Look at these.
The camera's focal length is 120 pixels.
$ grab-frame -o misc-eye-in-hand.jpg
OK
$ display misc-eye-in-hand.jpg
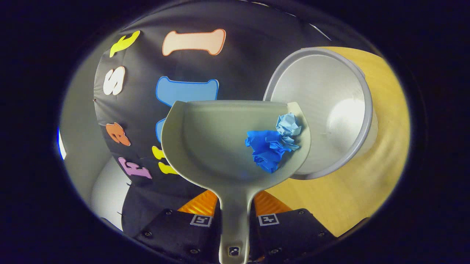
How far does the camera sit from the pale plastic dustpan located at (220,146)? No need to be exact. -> Approximately 16 centimetres.
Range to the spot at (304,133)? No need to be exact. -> Its depth is about 14 centimetres.
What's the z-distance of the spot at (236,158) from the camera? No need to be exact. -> I'd estimate 16 centimetres.
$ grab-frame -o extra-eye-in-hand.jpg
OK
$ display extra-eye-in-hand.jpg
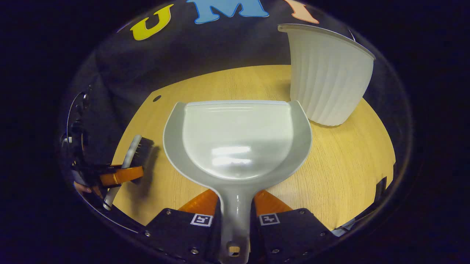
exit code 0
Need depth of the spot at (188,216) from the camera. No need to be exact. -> Roughly 7 centimetres from the viewpoint.
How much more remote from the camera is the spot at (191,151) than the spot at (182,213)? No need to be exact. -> Something like 9 centimetres.
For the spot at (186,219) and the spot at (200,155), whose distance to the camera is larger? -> The spot at (200,155) is the more distant one.
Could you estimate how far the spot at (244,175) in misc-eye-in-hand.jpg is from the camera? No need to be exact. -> That's 15 centimetres.
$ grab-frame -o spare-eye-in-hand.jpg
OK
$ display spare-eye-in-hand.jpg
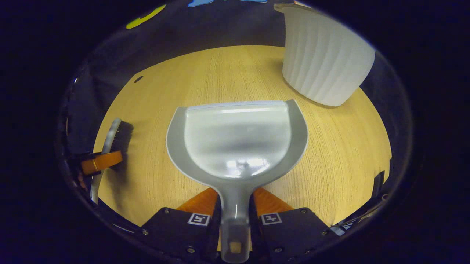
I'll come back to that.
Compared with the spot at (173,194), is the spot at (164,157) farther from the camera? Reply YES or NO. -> YES
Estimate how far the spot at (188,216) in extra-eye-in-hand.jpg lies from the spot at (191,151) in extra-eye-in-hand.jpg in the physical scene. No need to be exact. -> They're about 11 centimetres apart.
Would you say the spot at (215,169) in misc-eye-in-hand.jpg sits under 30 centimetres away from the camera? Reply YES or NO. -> YES
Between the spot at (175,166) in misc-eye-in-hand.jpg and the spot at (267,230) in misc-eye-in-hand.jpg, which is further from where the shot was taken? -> Probably the spot at (175,166) in misc-eye-in-hand.jpg.
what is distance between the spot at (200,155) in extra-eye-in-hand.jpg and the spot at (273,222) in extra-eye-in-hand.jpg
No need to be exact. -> About 13 centimetres, straight-line.
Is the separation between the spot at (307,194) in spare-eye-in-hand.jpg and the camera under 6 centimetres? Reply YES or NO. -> NO
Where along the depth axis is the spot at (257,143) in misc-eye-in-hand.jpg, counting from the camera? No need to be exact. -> It's 15 centimetres away.
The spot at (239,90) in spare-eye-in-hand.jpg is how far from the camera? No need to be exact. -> That's 20 centimetres.
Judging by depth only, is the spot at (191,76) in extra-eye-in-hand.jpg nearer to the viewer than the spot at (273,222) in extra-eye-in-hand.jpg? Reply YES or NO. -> NO
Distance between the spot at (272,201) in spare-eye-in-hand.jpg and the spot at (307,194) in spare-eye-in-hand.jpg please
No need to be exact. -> 7 centimetres or so.
